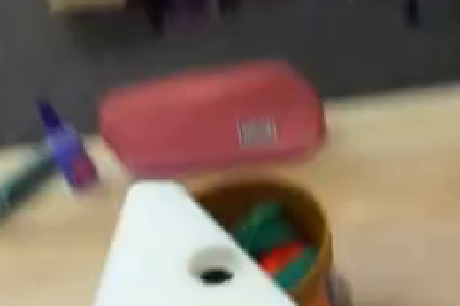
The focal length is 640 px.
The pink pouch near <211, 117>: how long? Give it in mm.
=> 233 mm
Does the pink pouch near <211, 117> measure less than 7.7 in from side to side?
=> yep
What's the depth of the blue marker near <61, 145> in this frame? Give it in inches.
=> 26.8 in
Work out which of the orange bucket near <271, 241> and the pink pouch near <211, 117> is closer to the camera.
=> the orange bucket
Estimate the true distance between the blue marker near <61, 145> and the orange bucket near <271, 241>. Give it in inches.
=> 12.3 in
